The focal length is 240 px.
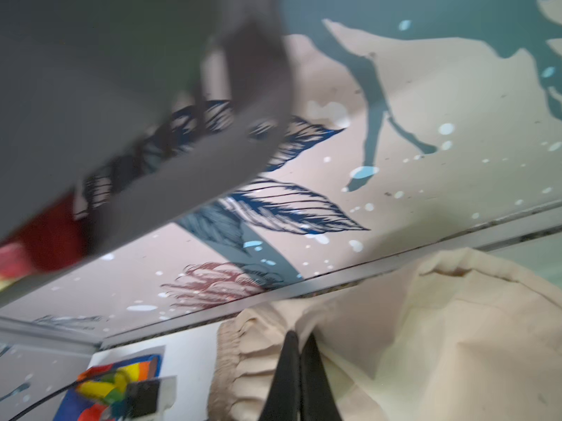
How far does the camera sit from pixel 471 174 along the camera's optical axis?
0.254 m

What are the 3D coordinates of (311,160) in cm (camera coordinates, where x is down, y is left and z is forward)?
(-5.0, -3.4, 25.4)

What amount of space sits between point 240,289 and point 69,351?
1.711 ft

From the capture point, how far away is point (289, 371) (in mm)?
72

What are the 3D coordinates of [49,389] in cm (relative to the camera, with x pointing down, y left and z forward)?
(39.1, 53.6, 60.5)

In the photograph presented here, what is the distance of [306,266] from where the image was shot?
40.3cm

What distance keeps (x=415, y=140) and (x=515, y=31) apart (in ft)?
0.320

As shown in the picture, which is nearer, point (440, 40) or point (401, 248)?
point (440, 40)

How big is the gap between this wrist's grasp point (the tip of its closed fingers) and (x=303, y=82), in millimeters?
180

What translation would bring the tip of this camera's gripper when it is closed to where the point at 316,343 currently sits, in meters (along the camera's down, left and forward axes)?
(-0.004, -0.007, -0.009)

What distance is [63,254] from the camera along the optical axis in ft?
0.259

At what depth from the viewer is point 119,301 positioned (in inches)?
20.33

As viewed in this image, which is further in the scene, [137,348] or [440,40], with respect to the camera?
[137,348]

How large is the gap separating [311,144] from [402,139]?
0.091 m

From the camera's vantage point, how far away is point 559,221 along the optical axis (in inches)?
10.12

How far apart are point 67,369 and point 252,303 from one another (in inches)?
21.39

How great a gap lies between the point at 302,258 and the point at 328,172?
0.171 meters

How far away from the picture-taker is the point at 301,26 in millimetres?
166

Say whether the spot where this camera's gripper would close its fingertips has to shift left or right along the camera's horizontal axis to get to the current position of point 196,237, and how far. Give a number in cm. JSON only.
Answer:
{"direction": "left", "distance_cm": 12.8}

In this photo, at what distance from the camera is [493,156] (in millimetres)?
235

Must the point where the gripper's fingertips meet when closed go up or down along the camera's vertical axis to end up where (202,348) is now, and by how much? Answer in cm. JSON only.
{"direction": "down", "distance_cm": 18.8}

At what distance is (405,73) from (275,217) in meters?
0.210

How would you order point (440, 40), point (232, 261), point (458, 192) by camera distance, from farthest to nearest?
point (232, 261)
point (458, 192)
point (440, 40)

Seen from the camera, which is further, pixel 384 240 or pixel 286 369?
pixel 384 240

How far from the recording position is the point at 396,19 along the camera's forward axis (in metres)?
0.159

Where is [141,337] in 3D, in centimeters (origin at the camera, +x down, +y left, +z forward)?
(27.7, 32.2, 58.5)

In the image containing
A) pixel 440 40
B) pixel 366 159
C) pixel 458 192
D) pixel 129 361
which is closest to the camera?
pixel 440 40
